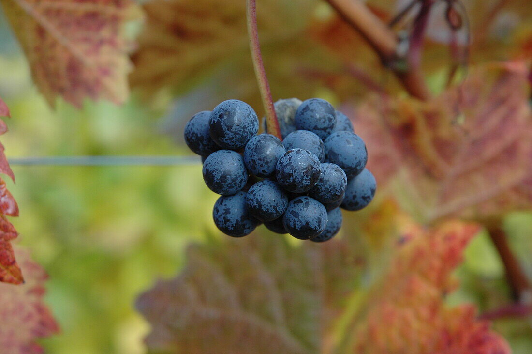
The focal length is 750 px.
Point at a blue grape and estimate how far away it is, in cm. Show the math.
Pixel: (233, 124)
Edge pixels: (217, 144), (249, 105)
Apparent span = √((249 − 217)² + (144 − 105)²) = 50 px
Actual span ≈ 1.4 cm
Depth = focal length × actual span ÷ apparent span = 750 × 1.4 ÷ 50 = 21.0 cm
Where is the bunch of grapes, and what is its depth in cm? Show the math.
Pixel: (282, 169)
Edge pixels: (187, 145), (374, 188)
Apparent span = √((374 − 187)² + (188 − 145)²) = 192 px
Actual span ≈ 5.4 cm
Depth = focal length × actual span ÷ apparent span = 750 × 5.4 ÷ 192 = 21.1 cm
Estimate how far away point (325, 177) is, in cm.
21.0
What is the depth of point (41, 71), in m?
0.297
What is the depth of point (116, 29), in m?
0.304
